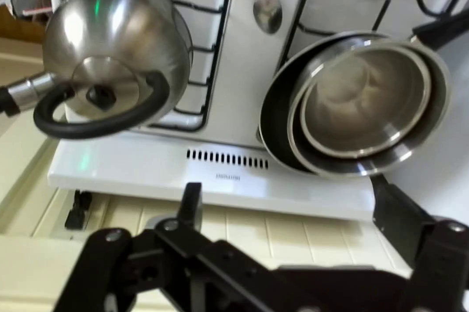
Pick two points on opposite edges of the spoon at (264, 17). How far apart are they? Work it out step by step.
True size ≈ 4.1 cm
Edge pixels: (254, 17), (282, 17)
Size in pixels = 282 - 254 = 28 px
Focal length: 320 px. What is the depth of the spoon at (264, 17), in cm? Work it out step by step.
Depth = focal length * true size / size in pixels = 320 * 4.1 / 28 = 46.9 cm
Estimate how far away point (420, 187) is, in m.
0.641
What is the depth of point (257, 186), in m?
0.590
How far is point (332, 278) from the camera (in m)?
0.092
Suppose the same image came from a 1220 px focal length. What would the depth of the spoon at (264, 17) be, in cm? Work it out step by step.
Depth = focal length * true size / size in pixels = 1220 * 4.1 / 28 = 178.6 cm
